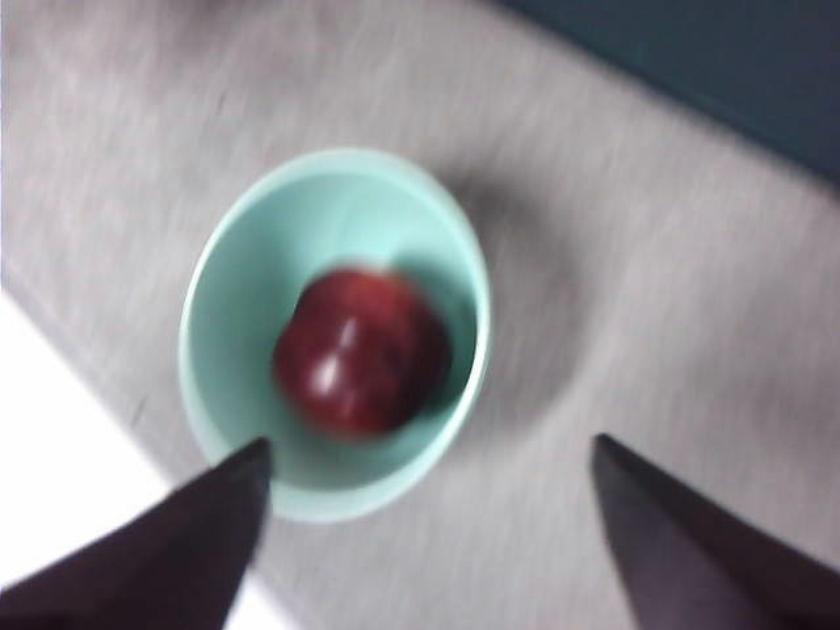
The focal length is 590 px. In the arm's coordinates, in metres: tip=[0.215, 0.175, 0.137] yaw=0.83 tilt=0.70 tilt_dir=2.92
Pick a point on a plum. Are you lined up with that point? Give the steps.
Plum: at (361, 352)
Where the gripper would land if lowered straight down: (545, 453)
Gap right in the picture: about -0.049 m
Gap up in the picture: about 0.033 m
Picture right, in the arm's axes = (cos(yaw), sin(yaw)) = (cos(0.83), sin(0.83)) = (0.675, 0.738)
Picture up, in the arm's axes = (-sin(yaw), cos(yaw)) = (-0.738, 0.675)
Move = gap right * picture right + gap up * picture up = -0.049 * (0.675, 0.738) + 0.033 * (-0.738, 0.675) = (-0.057, -0.014) m
Goal = tip + move = (0.215, 0.175) + (-0.057, -0.014) = (0.158, 0.161) m
Length of the move = sqrt((-0.057)^2 + (-0.014)^2) = 0.059 m
Lined up (within 0.02 m)? 0.059 >= 0.02, so no
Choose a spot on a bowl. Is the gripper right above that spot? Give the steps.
Bowl: at (211, 302)
Where the gripper would land if lowered straight down: (545, 453)
Gap right in the picture: about -0.112 m
Gap up in the picture: about 0.055 m
Picture right, in the arm's axes = (cos(yaw), sin(yaw)) = (cos(0.83), sin(0.83)) = (0.675, 0.738)
Picture up, in the arm's axes = (-sin(yaw), cos(yaw)) = (-0.738, 0.675)
Move = gap right * picture right + gap up * picture up = -0.112 * (0.675, 0.738) + 0.055 * (-0.738, 0.675) = (-0.116, -0.046) m
Goal = tip + move = (0.215, 0.175) + (-0.116, -0.046) = (0.099, 0.129) m
Length of the move = sqrt((-0.116)^2 + (-0.046)^2) = 0.125 m
Lined up (within 0.02 m)? 0.125 >= 0.02, so no
